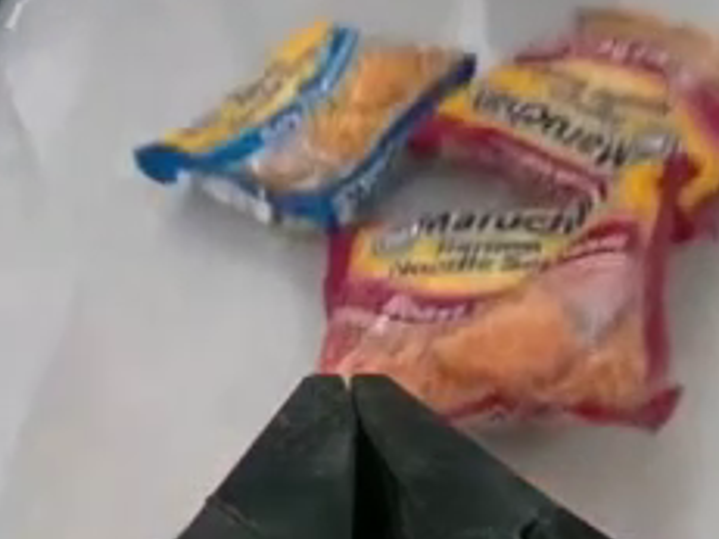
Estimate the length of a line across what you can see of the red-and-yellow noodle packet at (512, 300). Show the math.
Physical size ≈ 11.4 cm
Edge pixels: (327, 303), (660, 298)
Size in pixels = sqrt((660 - 327)^2 + (303 - 298)^2) = 333 px
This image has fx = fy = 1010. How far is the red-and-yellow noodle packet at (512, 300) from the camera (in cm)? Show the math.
Depth = focal length * physical size / size in pixels = 1010 * 11.4 / 333 = 34.6 cm
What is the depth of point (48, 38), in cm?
64.5
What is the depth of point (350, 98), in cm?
45.6
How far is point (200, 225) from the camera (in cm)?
47.2
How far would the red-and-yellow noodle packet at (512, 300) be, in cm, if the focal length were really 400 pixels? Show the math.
Depth = focal length * physical size / size in pixels = 400 * 11.4 / 333 = 13.7 cm
